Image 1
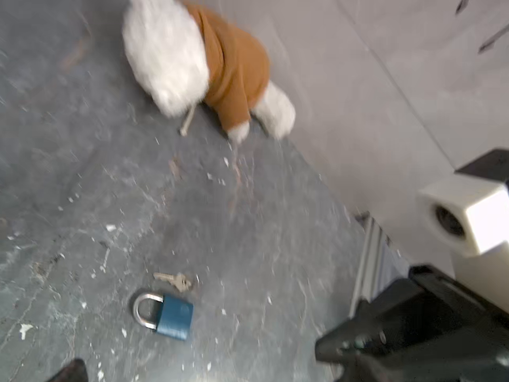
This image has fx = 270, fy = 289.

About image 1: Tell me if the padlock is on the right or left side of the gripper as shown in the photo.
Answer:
left
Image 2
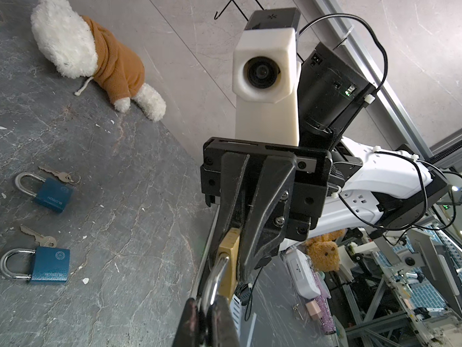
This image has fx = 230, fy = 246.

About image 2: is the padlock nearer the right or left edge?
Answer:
left
